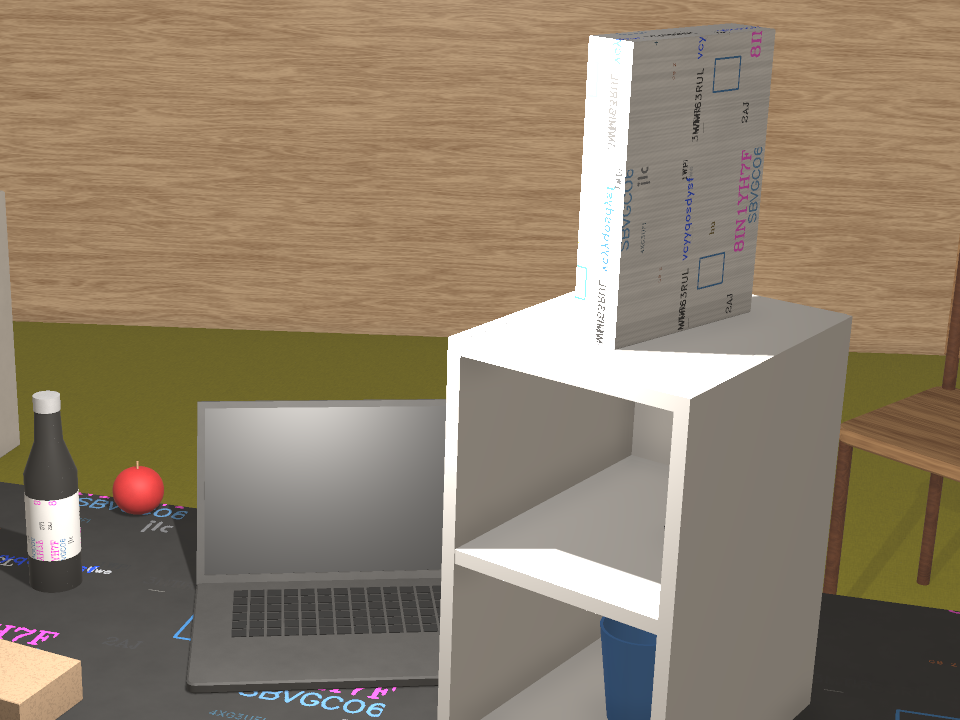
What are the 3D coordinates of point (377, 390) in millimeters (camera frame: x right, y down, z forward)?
(-299, 89, 4697)

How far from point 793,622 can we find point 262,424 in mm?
678

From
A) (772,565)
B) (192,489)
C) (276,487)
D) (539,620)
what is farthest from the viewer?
(192,489)

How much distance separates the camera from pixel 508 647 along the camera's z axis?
160.9 centimetres

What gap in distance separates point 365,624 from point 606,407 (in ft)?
1.218

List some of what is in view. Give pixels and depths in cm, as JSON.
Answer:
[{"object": "laptop", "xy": [318, 545], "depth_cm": 188.8}, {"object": "box", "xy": [670, 179], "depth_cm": 141.0}]

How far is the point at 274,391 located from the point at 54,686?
3.090 m

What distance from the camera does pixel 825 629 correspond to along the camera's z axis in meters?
1.831

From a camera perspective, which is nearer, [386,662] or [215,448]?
[386,662]

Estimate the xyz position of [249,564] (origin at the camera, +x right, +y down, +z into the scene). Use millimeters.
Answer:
(-268, 238, 1874)

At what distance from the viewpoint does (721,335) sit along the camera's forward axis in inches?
57.82

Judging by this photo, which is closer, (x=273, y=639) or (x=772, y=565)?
(x=772, y=565)

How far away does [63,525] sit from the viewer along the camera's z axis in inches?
72.22

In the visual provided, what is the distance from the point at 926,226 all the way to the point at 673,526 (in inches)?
156.48

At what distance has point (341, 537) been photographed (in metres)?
1.893

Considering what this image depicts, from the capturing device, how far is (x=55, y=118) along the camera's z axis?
16.444 feet

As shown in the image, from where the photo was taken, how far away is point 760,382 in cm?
140.2

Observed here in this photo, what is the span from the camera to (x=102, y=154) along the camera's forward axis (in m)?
5.045
